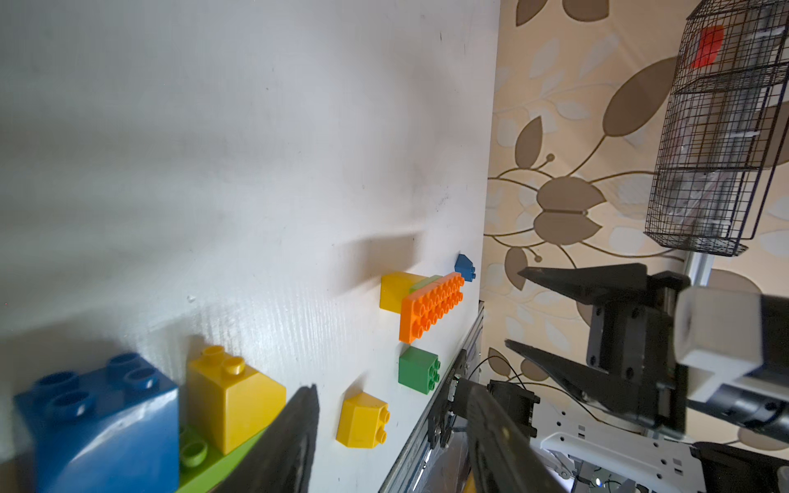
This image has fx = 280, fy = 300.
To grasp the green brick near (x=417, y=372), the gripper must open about 5.0 cm.
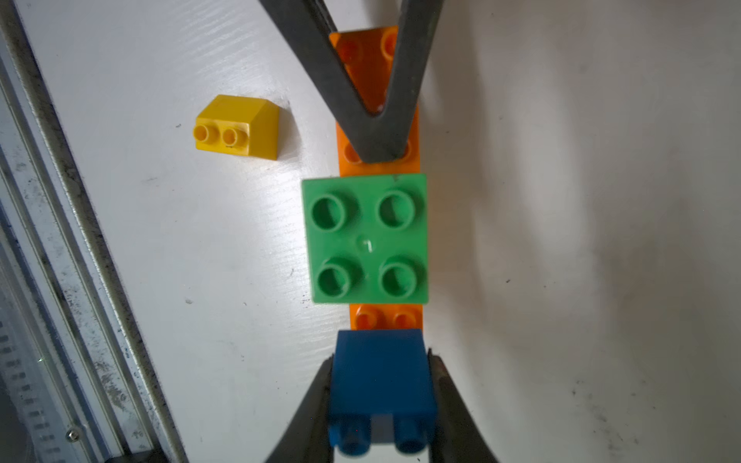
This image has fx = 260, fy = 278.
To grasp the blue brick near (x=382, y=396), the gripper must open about 3.0 cm.
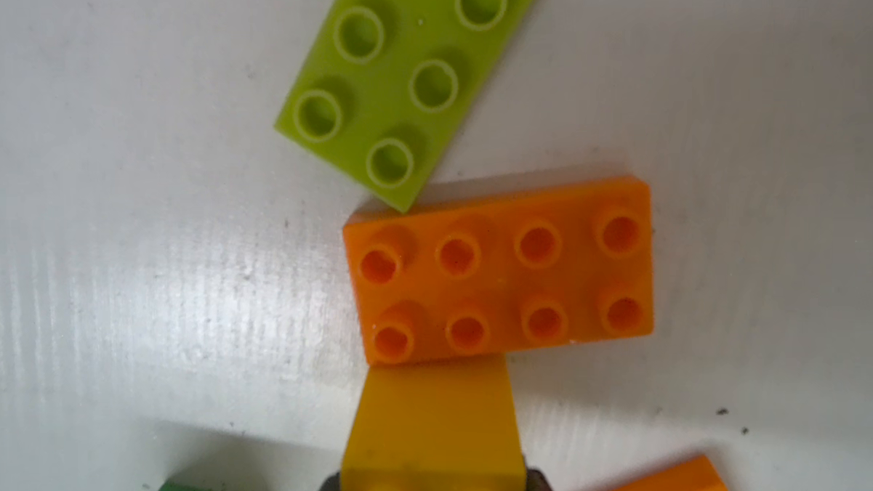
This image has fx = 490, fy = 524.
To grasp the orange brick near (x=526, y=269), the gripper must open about 3.2 cm.
